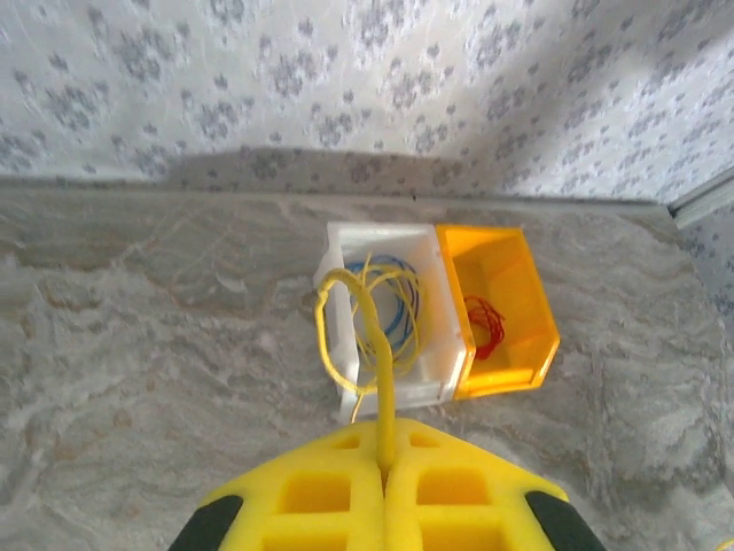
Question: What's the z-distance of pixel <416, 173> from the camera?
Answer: Close to 57.5 cm.

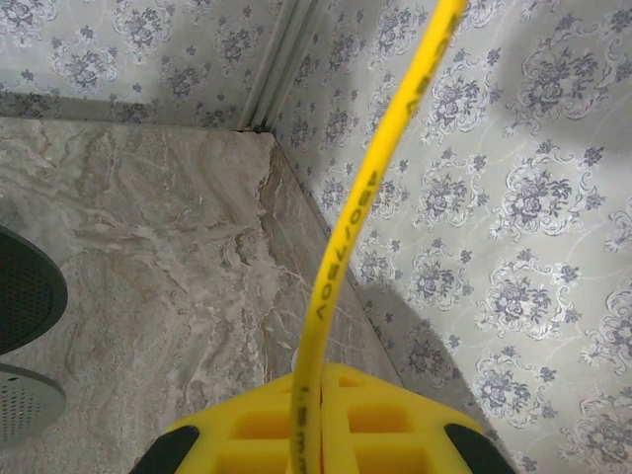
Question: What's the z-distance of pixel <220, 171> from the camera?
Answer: Close to 49.3 cm.

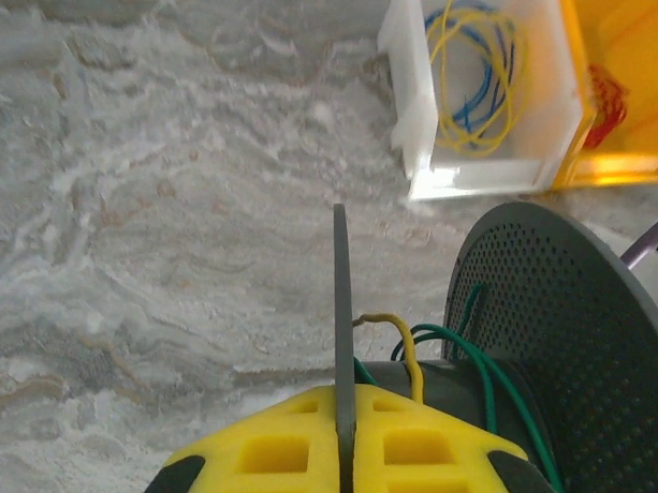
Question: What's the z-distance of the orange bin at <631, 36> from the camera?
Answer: Close to 37.7 cm.

